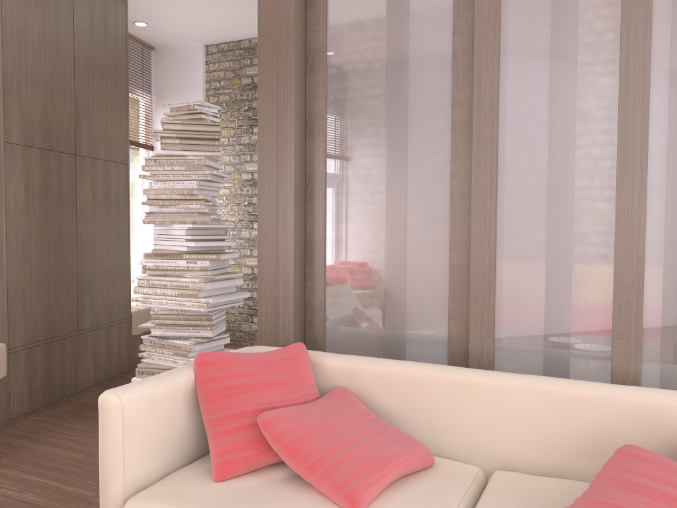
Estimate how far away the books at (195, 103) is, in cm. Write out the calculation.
Endpoints: (162, 105), (219, 106)
True size ≈ 37.2 cm
Size in the image = sqrt((219 - 162)^2 + (106 - 105)^2) = 57 px
Focal length ≈ 590 px
Distance = focal length * true size / size in the image = 590 * 37.2 / 57 = 385.1 cm
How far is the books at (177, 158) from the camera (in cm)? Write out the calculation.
Endpoints: (145, 157), (210, 160)
True size ≈ 42.5 cm
Size in the image = sqrt((210 - 145)^2 + (160 - 157)^2) = 65 px
Distance = focal length * true size / size in the image = 590 * 42.5 / 65 = 385.8 cm
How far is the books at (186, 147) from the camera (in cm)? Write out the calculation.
Endpoints: (160, 146), (220, 148)
True size ≈ 39.1 cm
Size in the image = sqrt((220 - 160)^2 + (148 - 146)^2) = 60 px
Distance = focal length * true size / size in the image = 590 * 39.1 / 60 = 384.5 cm
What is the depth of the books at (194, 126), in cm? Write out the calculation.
Endpoints: (161, 125), (220, 127)
True size ≈ 38.4 cm
Size in the image = sqrt((220 - 161)^2 + (127 - 125)^2) = 59 px
Distance = focal length * true size / size in the image = 590 * 38.4 / 59 = 384.0 cm
